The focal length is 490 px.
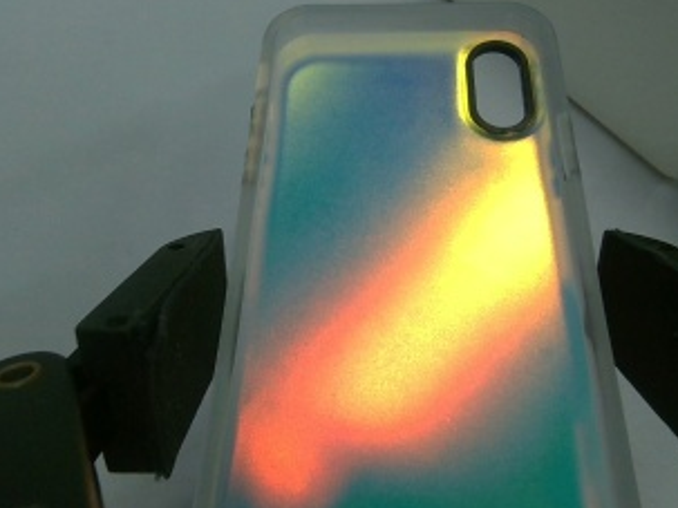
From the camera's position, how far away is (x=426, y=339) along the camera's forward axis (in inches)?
3.17

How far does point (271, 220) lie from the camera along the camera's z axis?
9.2 centimetres

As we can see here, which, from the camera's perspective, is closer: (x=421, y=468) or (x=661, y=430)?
(x=421, y=468)

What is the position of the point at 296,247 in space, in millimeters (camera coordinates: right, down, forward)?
(-8, -1, 90)

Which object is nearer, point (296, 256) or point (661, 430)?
point (296, 256)

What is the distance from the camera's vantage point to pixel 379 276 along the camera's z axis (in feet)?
0.282

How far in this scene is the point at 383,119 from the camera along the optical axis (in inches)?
3.98

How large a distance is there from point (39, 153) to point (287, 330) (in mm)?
134

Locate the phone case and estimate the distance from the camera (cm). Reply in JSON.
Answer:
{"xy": [412, 309], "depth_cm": 8.3}

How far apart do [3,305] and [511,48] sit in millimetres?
151

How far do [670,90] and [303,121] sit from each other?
22.7 cm

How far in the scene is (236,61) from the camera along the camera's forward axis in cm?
21.7

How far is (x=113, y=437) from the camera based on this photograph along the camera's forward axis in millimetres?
72

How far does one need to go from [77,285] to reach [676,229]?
276 millimetres

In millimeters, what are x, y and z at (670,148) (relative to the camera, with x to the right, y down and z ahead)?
(178, -57, 251)

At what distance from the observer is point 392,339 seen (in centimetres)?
8.1

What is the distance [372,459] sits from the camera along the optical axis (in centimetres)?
7.3

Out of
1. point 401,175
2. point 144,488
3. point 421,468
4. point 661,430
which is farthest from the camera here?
point 661,430
